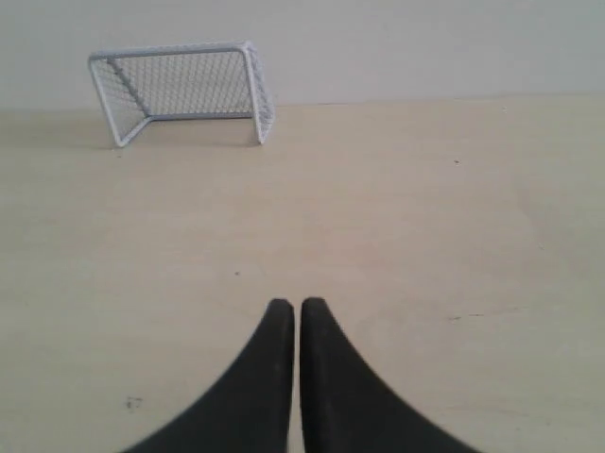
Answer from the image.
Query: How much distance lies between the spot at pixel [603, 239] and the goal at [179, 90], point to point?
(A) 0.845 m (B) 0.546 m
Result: (B) 0.546 m
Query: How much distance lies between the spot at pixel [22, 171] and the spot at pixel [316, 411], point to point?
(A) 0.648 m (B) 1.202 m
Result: (A) 0.648 m
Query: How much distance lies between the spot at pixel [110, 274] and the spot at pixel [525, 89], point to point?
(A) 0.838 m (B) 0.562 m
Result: (B) 0.562 m
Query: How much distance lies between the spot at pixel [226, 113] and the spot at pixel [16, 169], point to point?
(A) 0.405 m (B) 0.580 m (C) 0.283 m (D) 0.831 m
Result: (C) 0.283 m
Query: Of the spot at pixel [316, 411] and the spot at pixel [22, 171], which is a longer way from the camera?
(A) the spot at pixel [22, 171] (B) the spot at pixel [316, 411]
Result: (A) the spot at pixel [22, 171]
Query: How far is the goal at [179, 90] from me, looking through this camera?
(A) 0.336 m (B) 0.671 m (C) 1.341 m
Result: (B) 0.671 m
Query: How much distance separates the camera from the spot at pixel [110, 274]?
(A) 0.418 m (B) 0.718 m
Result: (A) 0.418 m
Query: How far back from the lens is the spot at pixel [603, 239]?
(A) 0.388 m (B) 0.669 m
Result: (A) 0.388 m
